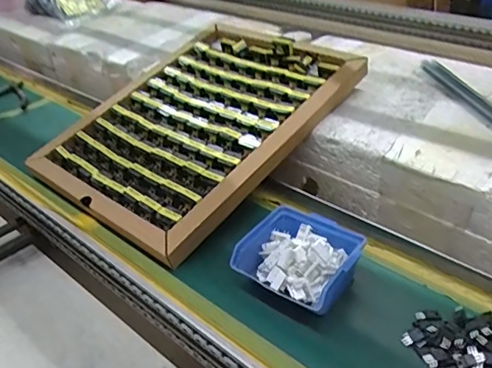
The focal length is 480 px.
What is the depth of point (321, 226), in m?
0.45
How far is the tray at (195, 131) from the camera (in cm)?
64.3
